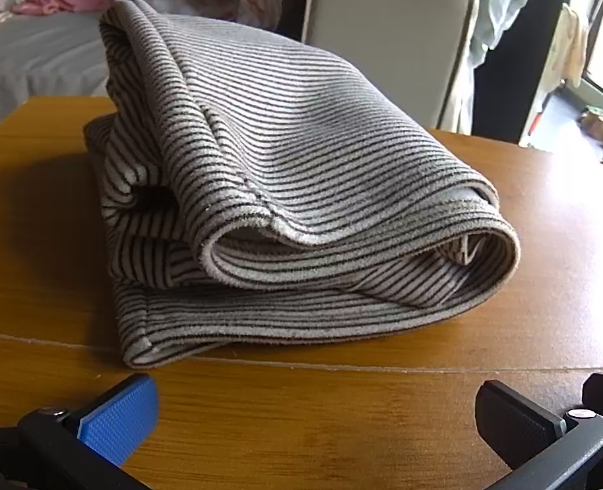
(1) How far does the camera sit from the point at x=344, y=217? Answer in millimetres. Leave out the unit.
Solution: 179
(2) Which object lies further away from the lens, the point at x=156, y=20 or the point at x=175, y=316?
Solution: point at x=156, y=20
(3) Which object lies further away from the lens, the point at x=22, y=280 or the point at x=23, y=408?
Solution: point at x=22, y=280
(4) Say which is nearer to the lens: the point at x=532, y=376 or the point at x=363, y=450.
Solution: point at x=363, y=450
(5) How far off is the point at x=344, y=217 from the point at x=532, y=376? Answer in millimetres. Leave out the unit.
Solution: 106
(6) how far the point at x=23, y=408 from the point at x=22, y=280
Answer in millimetres. Leave out the unit.
Solution: 69
(7) How far is the point at x=175, y=316 to the point at x=363, y=450? Answer in millimetres. Leave out the unit.
Solution: 79
